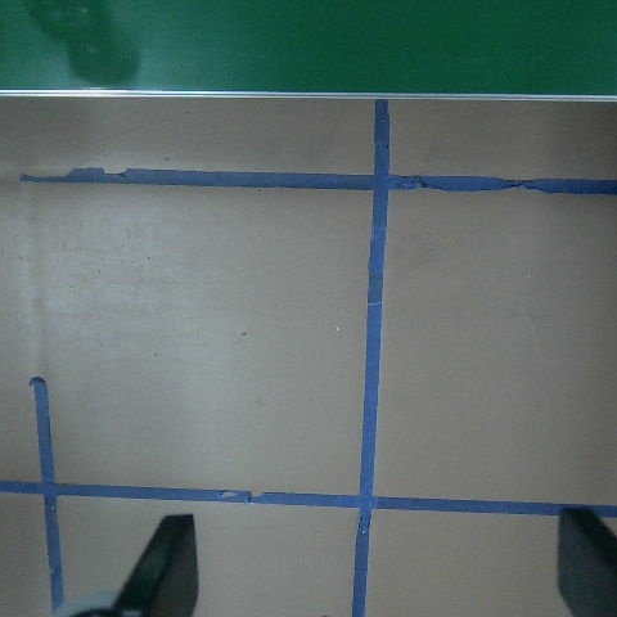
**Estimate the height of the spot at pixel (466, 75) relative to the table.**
Approximately 0.072 m.

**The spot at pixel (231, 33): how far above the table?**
Approximately 0.070 m.

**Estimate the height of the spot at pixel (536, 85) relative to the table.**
Approximately 0.073 m.

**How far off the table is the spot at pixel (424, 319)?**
Approximately 0.000 m.

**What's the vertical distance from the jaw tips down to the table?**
Approximately 0.274 m.

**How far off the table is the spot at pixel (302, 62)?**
Approximately 0.072 m.

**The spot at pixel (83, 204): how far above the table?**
Approximately 0.000 m.

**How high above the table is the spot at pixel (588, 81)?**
Approximately 0.072 m.

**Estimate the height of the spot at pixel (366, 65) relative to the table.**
Approximately 0.072 m.

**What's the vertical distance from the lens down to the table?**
Approximately 0.419 m.

